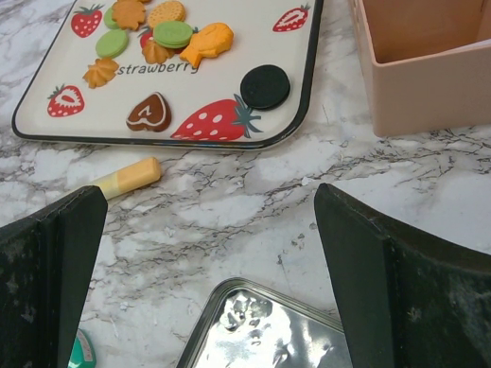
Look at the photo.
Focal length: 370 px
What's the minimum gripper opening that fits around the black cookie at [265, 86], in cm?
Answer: 4.4 cm
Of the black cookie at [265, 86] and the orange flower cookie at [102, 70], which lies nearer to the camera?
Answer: the black cookie
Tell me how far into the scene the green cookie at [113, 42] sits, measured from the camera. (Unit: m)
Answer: 0.459 m
